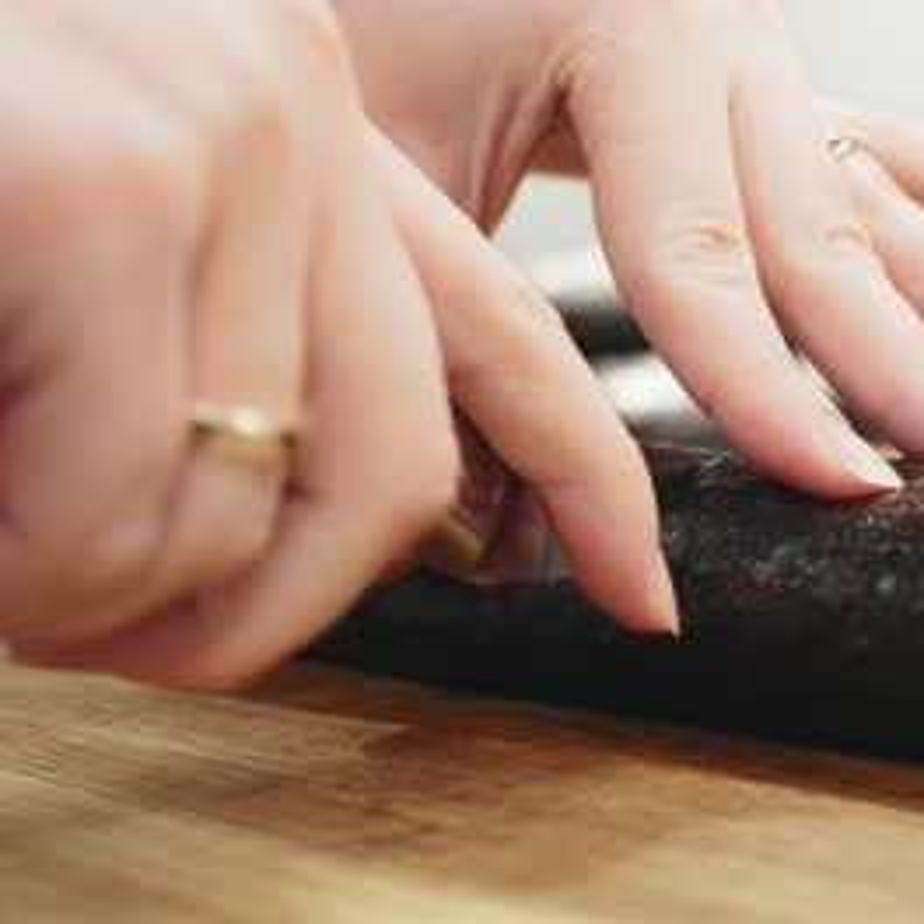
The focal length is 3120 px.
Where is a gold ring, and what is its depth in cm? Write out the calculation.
Location: (243, 435)
Endpoints: (190, 418), (292, 449)
Apparent span = √((292 − 190)² + (449 − 418)²) = 107 px
Real span ≈ 1.8 cm
Distance from the camera = focal length × real span ÷ apparent span = 3120 × 1.8 ÷ 107 = 52.5 cm
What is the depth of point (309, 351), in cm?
54.7
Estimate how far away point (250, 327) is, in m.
0.524
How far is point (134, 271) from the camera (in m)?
0.502
